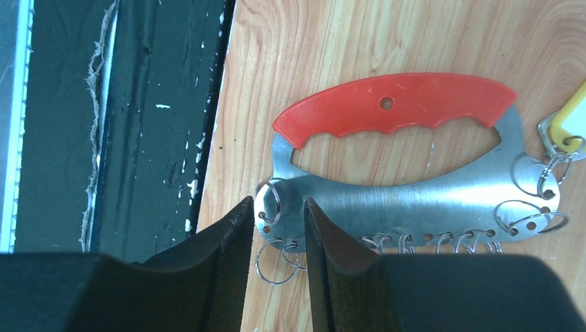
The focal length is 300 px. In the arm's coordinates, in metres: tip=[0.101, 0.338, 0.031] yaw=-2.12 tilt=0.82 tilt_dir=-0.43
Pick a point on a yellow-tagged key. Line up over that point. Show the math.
Yellow-tagged key: at (571, 128)
Going straight down, the gripper lands at: (282, 198)
Gap right in the picture ≈ 0.138 m
Gap up in the picture ≈ 0.037 m
Picture right, in the arm's axes = (cos(yaw), sin(yaw)) = (cos(-2.12), sin(-2.12)) = (-0.522, -0.853)
Picture up, in the arm's axes = (-sin(yaw), cos(yaw)) = (0.853, -0.522)
Move = gap right × picture right + gap up × picture up = 0.138 × (-0.522, -0.853) + 0.037 × (0.853, -0.522) = (-0.040, -0.137) m
New position = tip + move = (0.101, 0.338) + (-0.040, -0.137) = (0.061, 0.201) m
Length of the move = √((-0.040)² + (-0.137)²) = 0.143 m
Lined up already (within 0.02 m)? 0.143 ≥ 0.02, so no
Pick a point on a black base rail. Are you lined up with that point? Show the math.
Black base rail: at (104, 124)
Going straight down, the gripper lands at: (282, 198)
Gap right in the picture ≈ -0.109 m
Gap up in the picture ≈ 0.041 m
Picture right, in the arm's axes = (cos(yaw), sin(yaw)) = (cos(-2.12), sin(-2.12)) = (-0.522, -0.853)
Picture up, in the arm's axes = (-sin(yaw), cos(yaw)) = (0.853, -0.522)
Move = gap right × picture right + gap up × picture up = -0.109 × (-0.522, -0.853) + 0.041 × (0.853, -0.522) = (0.092, 0.072) m
New position = tip + move = (0.101, 0.338) + (0.092, 0.072) = (0.193, 0.410) m
Length of the move = √(0.092² + 0.072²) = 0.117 m
Lined up (within 0.02 m)? 0.117 ≥ 0.02, so no
